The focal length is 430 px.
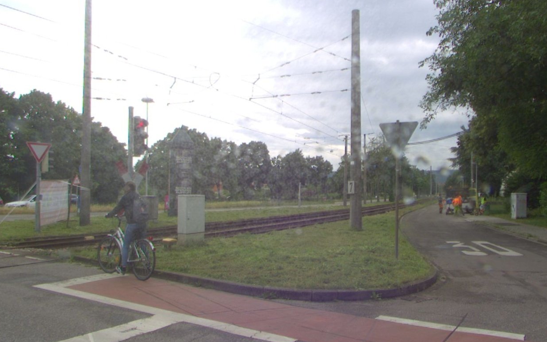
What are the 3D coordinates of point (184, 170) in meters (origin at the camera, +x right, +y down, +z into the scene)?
(-5.28, -0.03, 26.02)

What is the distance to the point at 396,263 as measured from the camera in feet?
28.6

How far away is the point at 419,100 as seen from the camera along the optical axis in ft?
88.5

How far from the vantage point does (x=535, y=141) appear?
861 inches

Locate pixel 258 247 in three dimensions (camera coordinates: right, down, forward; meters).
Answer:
(-0.39, 1.91, 11.17)

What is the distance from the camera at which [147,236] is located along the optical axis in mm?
7645

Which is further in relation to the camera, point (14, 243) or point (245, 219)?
point (245, 219)

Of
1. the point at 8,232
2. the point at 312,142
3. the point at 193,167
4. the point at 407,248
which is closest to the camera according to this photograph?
the point at 407,248

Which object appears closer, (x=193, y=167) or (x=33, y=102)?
(x=193, y=167)

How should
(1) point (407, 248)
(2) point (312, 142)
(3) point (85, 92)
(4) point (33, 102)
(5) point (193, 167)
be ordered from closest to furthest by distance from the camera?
(1) point (407, 248)
(3) point (85, 92)
(5) point (193, 167)
(2) point (312, 142)
(4) point (33, 102)

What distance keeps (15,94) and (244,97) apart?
44.9 meters

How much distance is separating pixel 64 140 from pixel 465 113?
4924 cm

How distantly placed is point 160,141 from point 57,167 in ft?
85.6

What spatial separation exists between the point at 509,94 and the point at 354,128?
24.3ft

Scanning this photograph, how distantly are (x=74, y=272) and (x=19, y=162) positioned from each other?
48.1 m

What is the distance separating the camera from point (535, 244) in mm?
14373

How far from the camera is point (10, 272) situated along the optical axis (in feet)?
27.6

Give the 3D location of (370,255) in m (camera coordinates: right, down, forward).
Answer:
(2.30, 1.93, 10.13)

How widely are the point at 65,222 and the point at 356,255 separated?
14.6m

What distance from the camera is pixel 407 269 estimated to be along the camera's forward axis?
8.33m

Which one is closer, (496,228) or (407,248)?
(407,248)

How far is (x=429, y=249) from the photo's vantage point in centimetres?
1317

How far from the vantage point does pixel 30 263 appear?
9570 mm
